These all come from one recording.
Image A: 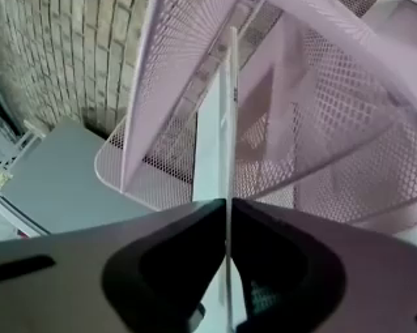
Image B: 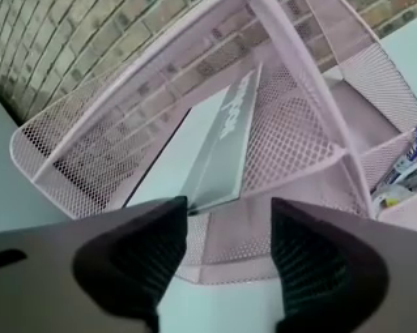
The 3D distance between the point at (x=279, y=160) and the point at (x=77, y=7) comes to 624mm.
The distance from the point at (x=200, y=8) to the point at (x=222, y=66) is 422mm.
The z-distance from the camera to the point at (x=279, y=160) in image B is 108mm.
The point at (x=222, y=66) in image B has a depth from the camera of 426mm.
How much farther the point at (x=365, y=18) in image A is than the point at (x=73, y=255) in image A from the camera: 183mm.
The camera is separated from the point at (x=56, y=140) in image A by 813mm.
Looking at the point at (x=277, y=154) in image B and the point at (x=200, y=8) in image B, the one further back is the point at (x=277, y=154) in image B.
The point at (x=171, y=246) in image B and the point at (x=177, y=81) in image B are 463mm apart.
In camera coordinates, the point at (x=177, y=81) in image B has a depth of 479mm.
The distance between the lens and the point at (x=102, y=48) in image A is 538mm.
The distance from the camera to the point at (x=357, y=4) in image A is 240mm.
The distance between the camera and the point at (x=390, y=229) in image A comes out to 154mm.
